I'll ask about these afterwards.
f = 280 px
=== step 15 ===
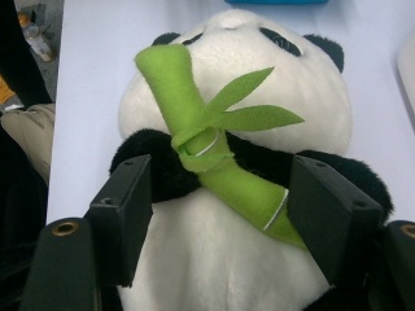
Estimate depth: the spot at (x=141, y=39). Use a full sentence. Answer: The distance from the camera to the spot at (x=141, y=39) is 28.6cm.
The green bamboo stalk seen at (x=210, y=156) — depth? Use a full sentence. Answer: The green bamboo stalk seen at (x=210, y=156) lies at roughly 10.0cm from the camera.
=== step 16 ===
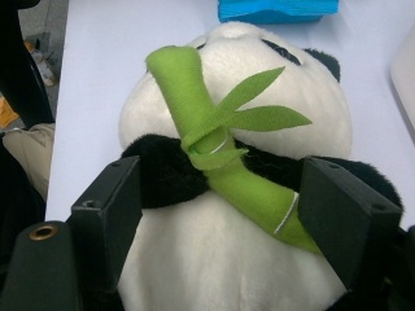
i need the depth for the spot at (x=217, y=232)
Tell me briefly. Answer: The depth of the spot at (x=217, y=232) is 10.2cm.
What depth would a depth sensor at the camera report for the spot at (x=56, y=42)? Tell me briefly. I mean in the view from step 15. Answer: The spot at (x=56, y=42) appears at a camera distance of 119.4cm.
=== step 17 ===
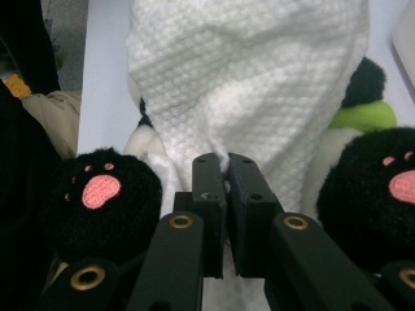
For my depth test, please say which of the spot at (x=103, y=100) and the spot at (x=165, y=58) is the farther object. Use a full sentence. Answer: Depth comparison of the spot at (x=103, y=100) and the spot at (x=165, y=58): the farther is the spot at (x=103, y=100).
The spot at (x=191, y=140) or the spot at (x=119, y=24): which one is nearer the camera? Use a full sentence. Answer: Measured from the camera, the closer of the spot at (x=191, y=140) and the spot at (x=119, y=24) is the spot at (x=191, y=140).
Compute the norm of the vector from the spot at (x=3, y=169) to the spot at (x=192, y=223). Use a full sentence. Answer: The vector from the spot at (x=3, y=169) to the spot at (x=192, y=223) has a length of 28.1cm.
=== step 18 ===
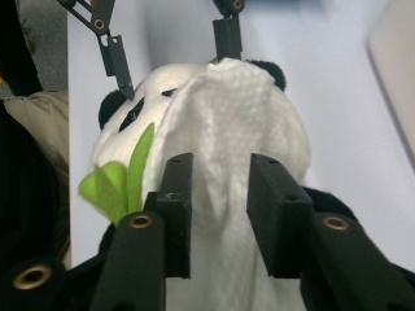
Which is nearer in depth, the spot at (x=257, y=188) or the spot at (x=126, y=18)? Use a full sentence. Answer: Weighing the spot at (x=257, y=188) against the spot at (x=126, y=18) for camera distance, the nearer is the spot at (x=257, y=188).
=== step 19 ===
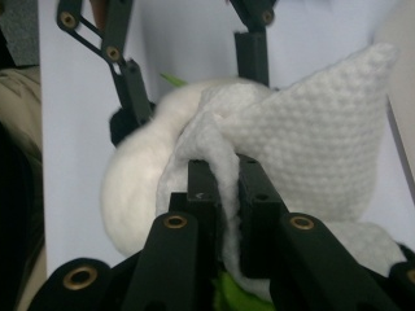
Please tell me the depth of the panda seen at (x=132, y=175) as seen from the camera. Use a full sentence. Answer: The distance from the camera to the panda seen at (x=132, y=175) is 11.7cm.
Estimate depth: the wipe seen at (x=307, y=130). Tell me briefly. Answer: The wipe seen at (x=307, y=130) sits 10.0cm from the camera.
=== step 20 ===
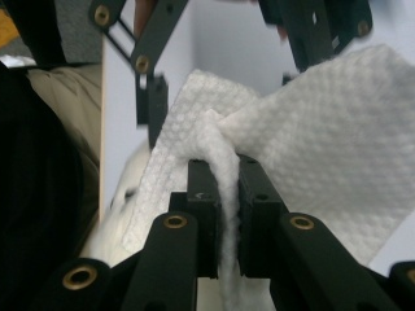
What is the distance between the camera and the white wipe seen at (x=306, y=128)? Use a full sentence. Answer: The image puts the white wipe seen at (x=306, y=128) at a depth of 9.9cm.
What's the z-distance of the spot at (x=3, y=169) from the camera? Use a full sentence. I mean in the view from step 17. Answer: In camera coordinates, the spot at (x=3, y=169) has a depth of 26.7cm.
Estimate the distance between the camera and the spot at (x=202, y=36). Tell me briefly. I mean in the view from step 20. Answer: The scene depth at the spot at (x=202, y=36) is 27.9cm.
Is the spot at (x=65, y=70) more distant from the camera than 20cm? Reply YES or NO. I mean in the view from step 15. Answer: YES.
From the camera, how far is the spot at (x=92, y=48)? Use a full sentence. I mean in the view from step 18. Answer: The camera sees the spot at (x=92, y=48) at a depth of 29.9cm.
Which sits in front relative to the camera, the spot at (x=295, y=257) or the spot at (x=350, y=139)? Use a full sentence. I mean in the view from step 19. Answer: From the camera's viewpoint, the closer of the spot at (x=295, y=257) and the spot at (x=350, y=139) is the spot at (x=295, y=257).
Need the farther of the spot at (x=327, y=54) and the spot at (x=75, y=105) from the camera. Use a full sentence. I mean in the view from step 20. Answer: Measured from the camera, the farther of the spot at (x=327, y=54) and the spot at (x=75, y=105) is the spot at (x=75, y=105).
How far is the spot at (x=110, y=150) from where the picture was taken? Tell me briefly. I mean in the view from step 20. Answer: The depth of the spot at (x=110, y=150) is 24.4cm.
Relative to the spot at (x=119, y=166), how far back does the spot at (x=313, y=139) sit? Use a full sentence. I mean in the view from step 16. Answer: From the camera, the spot at (x=313, y=139) is more distant than the spot at (x=119, y=166) by 4.4cm.
